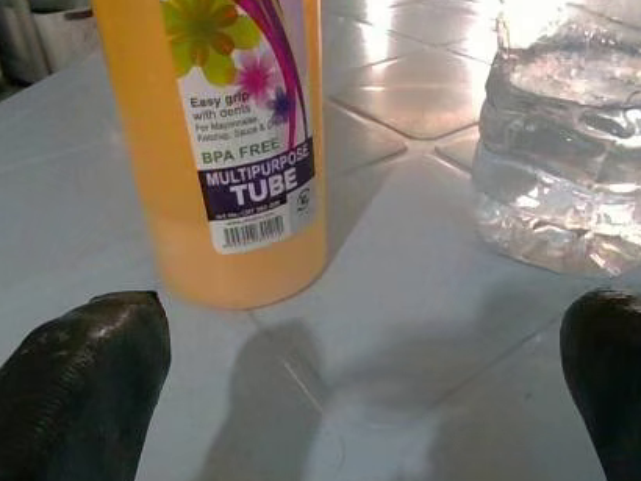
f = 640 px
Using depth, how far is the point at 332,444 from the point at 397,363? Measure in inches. About 1.2in
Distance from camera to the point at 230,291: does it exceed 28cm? No
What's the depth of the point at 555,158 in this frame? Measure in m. About 0.169m
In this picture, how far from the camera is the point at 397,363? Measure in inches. About 6.2in
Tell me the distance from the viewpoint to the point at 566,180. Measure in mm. About 172mm
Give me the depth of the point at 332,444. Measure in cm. About 13.6cm
